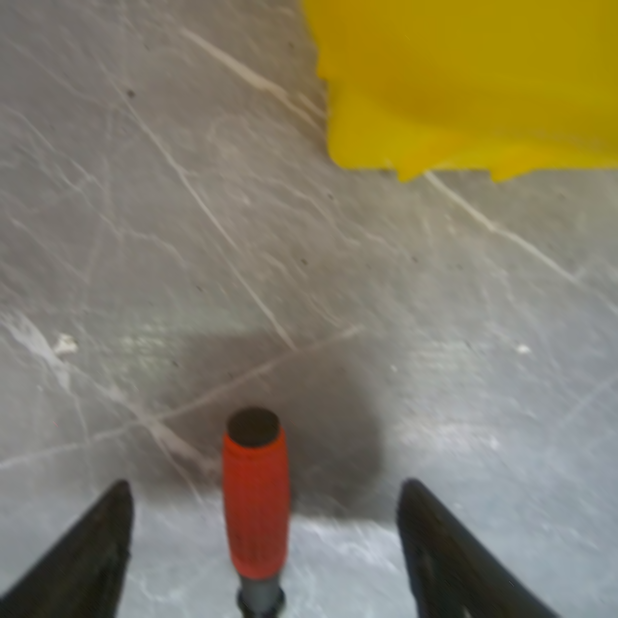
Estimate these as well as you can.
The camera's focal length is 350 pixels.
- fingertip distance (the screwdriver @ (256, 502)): 0.3 centimeters.
